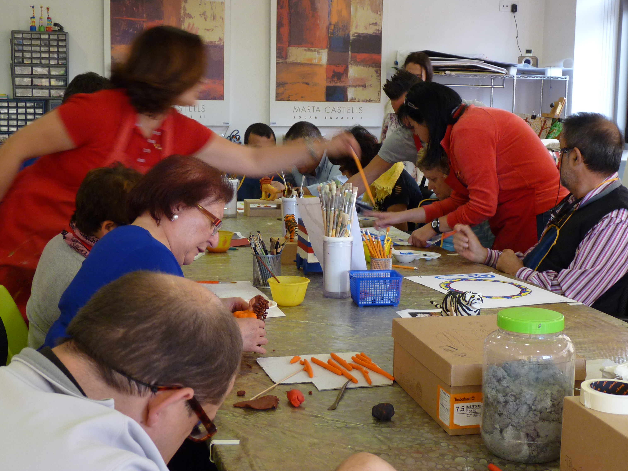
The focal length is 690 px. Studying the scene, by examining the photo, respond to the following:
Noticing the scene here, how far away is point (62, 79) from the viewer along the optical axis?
217 inches

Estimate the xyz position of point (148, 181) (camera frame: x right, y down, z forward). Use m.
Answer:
(-0.37, -0.12, 1.54)

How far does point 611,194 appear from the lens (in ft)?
7.21

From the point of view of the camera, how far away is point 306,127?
15.4 feet

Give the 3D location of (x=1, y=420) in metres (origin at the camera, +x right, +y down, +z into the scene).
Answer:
(-0.30, 0.18, 0.68)

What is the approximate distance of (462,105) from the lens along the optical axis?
2960 mm

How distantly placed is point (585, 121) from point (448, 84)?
378 centimetres

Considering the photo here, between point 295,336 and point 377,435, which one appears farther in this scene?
point 295,336

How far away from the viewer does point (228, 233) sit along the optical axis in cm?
281

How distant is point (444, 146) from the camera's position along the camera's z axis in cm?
302

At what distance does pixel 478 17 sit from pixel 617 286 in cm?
445

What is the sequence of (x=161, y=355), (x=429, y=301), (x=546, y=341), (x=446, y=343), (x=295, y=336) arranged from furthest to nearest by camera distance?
(x=429, y=301), (x=295, y=336), (x=446, y=343), (x=546, y=341), (x=161, y=355)

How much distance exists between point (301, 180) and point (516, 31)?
2685 millimetres

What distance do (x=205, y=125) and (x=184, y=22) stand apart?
2.81ft

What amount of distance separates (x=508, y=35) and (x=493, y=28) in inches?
6.0

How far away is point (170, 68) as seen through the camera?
2.09 metres

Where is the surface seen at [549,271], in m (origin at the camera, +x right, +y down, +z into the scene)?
(0.78, 0.12, 2.27)

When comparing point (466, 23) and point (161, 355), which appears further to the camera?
point (466, 23)

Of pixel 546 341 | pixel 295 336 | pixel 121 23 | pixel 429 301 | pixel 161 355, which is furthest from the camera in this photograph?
pixel 121 23

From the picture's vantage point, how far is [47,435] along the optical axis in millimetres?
660

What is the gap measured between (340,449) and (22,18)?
538 centimetres

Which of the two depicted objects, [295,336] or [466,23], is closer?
[295,336]

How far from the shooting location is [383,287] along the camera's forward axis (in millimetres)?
1885
